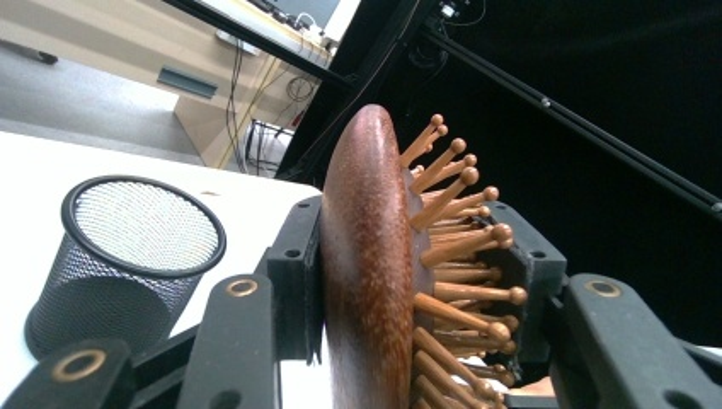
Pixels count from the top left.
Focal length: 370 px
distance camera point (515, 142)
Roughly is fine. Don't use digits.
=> One thousand two hundred thirty-two millimetres.
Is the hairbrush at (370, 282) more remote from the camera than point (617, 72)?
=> No.
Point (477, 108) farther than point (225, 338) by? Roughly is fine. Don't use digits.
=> One thousand two hundred sixty-eight millimetres.
